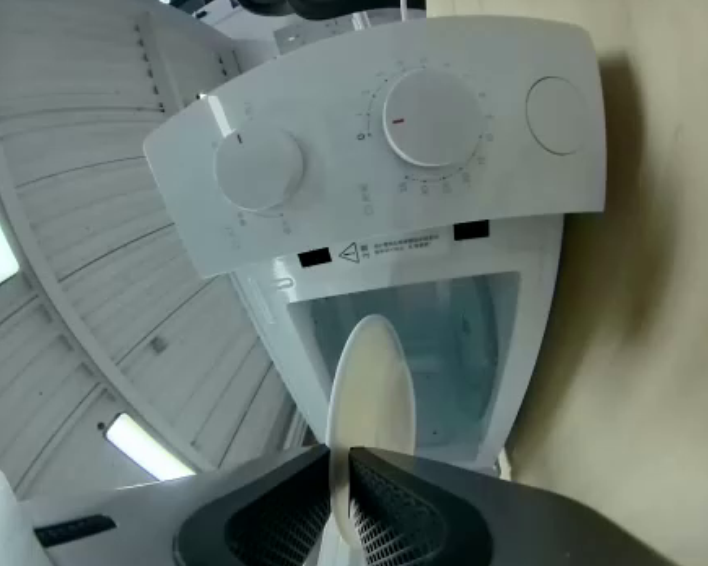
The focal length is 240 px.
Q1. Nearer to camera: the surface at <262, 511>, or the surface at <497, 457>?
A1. the surface at <262, 511>

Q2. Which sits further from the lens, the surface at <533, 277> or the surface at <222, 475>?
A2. the surface at <533, 277>

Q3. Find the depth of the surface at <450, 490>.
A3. 5.4 cm

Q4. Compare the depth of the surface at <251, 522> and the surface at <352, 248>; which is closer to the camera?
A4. the surface at <251, 522>

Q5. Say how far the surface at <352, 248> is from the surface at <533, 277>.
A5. 12.0 cm

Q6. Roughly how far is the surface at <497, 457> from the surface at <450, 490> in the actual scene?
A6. 28.5 cm

